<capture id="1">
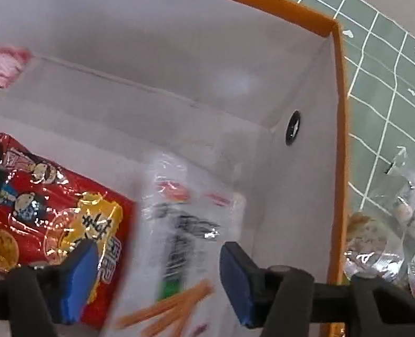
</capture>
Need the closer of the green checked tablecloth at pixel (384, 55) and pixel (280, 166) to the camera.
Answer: Pixel (280, 166).
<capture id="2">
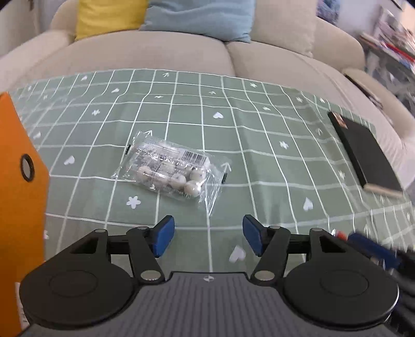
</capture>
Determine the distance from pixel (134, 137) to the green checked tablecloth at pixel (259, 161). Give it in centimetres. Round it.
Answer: Approx. 16 centimetres.
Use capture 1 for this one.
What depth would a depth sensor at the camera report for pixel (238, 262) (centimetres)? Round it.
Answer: Approx. 11 centimetres.
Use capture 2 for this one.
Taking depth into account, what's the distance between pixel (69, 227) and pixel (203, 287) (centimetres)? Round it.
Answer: Approx. 16 centimetres.
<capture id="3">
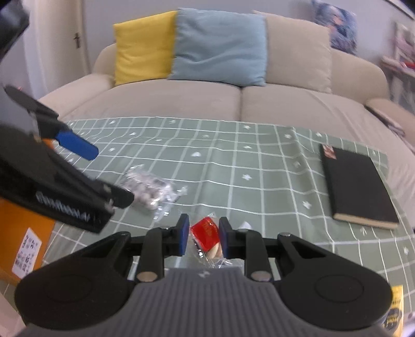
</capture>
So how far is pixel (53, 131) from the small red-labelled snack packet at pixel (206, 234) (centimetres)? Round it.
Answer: Approx. 15 centimetres.
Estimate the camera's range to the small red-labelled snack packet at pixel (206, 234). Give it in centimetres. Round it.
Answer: Approx. 14 centimetres.
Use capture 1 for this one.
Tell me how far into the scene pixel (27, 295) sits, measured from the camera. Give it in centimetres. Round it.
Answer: Approx. 8 centimetres.
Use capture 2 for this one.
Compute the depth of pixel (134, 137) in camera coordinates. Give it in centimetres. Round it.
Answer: Approx. 23 centimetres.
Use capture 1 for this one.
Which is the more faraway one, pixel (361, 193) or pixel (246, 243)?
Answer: Pixel (361, 193).
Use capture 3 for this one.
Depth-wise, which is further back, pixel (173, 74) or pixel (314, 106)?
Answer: Pixel (173, 74).
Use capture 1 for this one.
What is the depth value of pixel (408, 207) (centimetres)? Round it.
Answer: Approx. 30 centimetres.
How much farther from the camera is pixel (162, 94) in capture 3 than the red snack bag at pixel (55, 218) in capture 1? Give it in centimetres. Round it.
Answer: 44 centimetres.
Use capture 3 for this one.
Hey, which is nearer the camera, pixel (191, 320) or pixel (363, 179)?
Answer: Pixel (191, 320).
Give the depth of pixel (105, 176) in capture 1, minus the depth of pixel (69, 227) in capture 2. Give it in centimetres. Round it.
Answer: 11 centimetres.
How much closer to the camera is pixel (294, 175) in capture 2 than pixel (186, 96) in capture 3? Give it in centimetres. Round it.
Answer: 39 centimetres.
